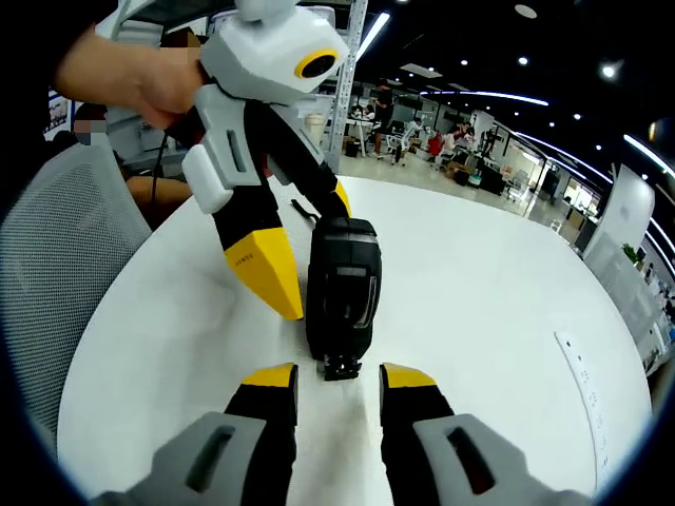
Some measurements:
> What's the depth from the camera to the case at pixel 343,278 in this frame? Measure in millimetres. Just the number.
128
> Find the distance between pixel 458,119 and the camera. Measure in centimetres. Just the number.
452.9
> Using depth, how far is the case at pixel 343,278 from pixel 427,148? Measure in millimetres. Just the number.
5429
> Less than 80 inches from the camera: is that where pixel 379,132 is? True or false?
False
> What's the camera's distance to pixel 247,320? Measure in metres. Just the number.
0.174
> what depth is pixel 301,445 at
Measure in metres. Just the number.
0.104
